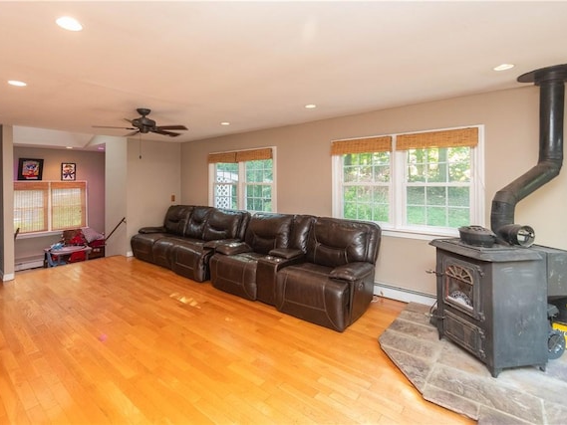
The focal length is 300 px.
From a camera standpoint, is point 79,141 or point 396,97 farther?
point 79,141

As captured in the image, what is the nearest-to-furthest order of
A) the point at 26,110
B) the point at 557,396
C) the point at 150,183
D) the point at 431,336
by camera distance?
the point at 557,396
the point at 431,336
the point at 26,110
the point at 150,183

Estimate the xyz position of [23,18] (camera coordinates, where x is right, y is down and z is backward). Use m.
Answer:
(-1.45, -1.08, -1.61)

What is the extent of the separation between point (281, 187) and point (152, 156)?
3102 mm

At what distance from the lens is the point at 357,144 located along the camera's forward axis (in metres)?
3.96

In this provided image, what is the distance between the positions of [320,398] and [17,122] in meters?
5.38

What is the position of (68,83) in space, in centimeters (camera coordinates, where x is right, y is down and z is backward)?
(-196, -118, -264)

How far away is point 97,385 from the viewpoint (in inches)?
84.6

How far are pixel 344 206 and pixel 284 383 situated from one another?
102 inches

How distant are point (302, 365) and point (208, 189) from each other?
14.2 ft

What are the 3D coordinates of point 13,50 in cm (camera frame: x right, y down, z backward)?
(-185, -111, -198)

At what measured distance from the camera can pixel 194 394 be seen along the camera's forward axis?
6.89 ft

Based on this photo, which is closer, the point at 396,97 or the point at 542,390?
the point at 542,390

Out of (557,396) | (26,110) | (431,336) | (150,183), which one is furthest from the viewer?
(150,183)

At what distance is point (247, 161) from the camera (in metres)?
5.38

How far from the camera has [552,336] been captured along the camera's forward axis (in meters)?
2.40

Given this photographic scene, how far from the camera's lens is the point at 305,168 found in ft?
14.9

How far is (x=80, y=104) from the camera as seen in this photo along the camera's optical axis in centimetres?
331

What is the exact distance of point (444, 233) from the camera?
11.4 feet

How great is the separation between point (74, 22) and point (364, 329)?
3.36m

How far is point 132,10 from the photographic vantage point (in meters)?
1.56

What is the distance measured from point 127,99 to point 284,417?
3277 millimetres

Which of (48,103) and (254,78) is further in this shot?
(48,103)
